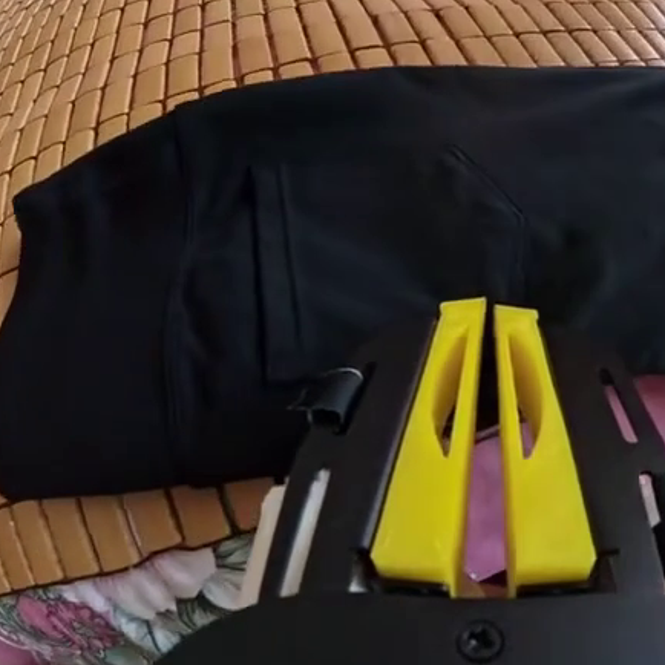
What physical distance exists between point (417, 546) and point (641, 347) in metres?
0.156

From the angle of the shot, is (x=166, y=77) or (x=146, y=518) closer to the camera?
(x=146, y=518)

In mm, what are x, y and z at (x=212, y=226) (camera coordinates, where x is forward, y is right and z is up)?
(199, -57, 47)

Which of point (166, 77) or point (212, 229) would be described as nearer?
point (212, 229)

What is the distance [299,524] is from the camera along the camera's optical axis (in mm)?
74

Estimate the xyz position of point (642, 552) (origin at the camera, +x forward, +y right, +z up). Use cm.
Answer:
(5.0, 4.5, -3.6)

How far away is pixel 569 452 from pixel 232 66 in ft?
0.931

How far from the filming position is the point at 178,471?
0.575 ft

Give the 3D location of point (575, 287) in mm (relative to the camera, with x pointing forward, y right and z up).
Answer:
(168, 105, 20)

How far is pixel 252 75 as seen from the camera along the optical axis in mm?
241

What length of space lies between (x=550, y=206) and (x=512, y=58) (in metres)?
0.130

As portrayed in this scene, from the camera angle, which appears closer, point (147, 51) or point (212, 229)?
point (212, 229)

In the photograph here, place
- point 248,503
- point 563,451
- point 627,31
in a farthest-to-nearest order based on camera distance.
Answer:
point 627,31 → point 248,503 → point 563,451

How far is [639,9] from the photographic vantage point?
23.9 centimetres

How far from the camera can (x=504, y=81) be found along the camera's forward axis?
0.209 m

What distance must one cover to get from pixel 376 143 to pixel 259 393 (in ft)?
0.422

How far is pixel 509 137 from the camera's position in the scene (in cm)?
19.6

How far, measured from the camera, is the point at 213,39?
0.264m

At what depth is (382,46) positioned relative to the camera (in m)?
0.241

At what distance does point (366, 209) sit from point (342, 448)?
136mm

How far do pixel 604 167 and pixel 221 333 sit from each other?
0.670ft

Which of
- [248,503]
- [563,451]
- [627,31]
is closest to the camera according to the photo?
[563,451]

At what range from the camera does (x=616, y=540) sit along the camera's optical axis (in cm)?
5.4
